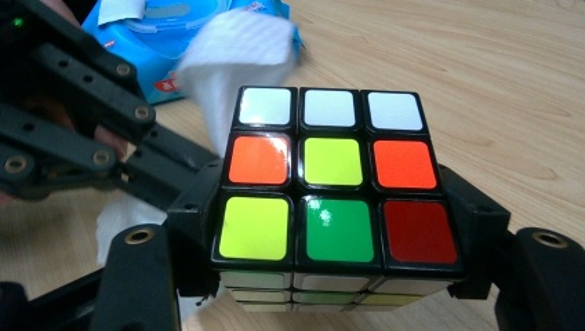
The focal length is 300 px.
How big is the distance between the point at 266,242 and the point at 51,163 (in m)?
0.084

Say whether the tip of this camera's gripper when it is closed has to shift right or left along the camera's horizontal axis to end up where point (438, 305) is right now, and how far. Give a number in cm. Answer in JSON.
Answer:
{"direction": "right", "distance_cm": 6.7}

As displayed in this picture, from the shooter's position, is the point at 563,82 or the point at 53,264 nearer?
the point at 53,264

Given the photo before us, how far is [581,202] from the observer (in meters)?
0.176

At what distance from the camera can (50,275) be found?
198 millimetres

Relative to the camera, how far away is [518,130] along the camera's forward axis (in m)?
0.217

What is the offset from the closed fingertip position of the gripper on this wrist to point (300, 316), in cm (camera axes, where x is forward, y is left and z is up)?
(4.8, 0.4, -7.3)

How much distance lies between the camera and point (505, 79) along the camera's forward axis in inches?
10.01

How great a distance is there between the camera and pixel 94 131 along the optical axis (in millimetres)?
128

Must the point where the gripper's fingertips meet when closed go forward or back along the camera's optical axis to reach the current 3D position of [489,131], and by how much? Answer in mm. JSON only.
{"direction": "forward", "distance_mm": 108}

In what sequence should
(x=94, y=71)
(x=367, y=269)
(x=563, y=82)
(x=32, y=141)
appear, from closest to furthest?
(x=367, y=269)
(x=32, y=141)
(x=94, y=71)
(x=563, y=82)

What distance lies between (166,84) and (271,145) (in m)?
0.246

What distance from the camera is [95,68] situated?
11.6 centimetres

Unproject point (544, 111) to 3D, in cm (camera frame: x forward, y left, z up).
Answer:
(22.6, -19.2, 4.2)

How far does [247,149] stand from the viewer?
7.3 centimetres

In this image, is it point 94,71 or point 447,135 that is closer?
point 94,71

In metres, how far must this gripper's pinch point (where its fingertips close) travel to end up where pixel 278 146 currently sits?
0.043

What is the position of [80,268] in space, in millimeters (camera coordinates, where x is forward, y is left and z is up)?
(199, 141, -68)

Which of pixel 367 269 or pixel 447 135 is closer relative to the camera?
pixel 367 269

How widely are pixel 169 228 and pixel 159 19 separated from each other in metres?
0.287

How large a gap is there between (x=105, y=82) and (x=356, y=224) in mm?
106

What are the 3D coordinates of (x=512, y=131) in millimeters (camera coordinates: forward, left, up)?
(217, -162, 25)

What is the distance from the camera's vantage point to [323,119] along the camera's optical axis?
7.8cm

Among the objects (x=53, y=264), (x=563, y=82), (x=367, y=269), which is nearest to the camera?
(x=367, y=269)

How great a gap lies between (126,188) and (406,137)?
0.322 ft

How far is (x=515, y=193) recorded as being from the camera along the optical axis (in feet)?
0.610

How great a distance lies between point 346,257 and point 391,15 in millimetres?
369
